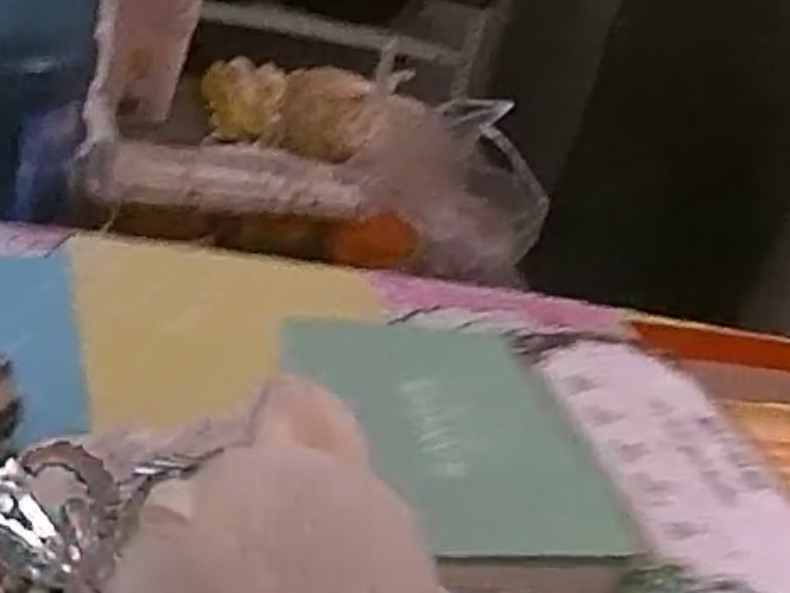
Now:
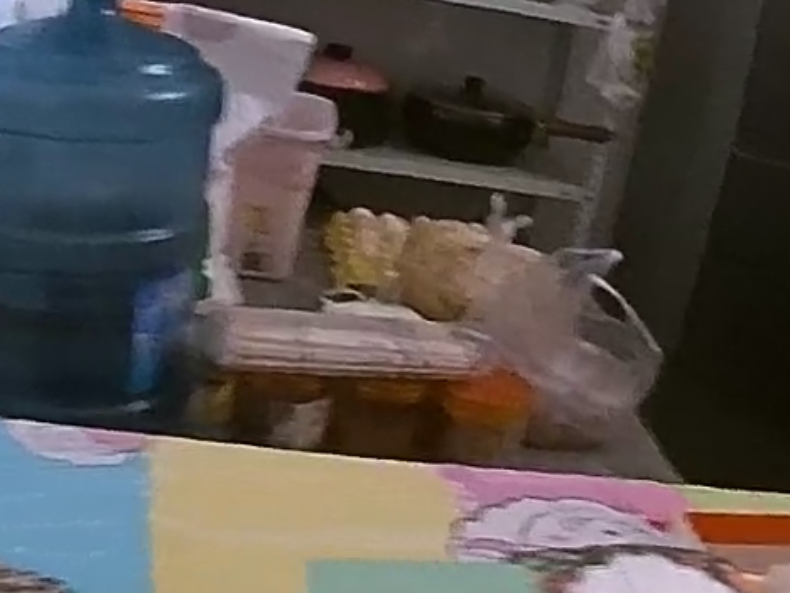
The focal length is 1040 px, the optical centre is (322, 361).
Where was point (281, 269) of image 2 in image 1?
[158, 114]
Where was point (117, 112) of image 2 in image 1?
out of view
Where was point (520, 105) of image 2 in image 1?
out of view
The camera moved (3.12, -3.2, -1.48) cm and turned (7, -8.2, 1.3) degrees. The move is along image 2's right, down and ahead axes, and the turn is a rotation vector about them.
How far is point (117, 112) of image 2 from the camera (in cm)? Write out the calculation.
In image 1: out of view, so can't triangulate
Depth by eye ≈ 87.0 cm
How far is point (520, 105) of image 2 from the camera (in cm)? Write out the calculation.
In image 1: out of view, so can't triangulate
Depth by eye ≈ 204.4 cm
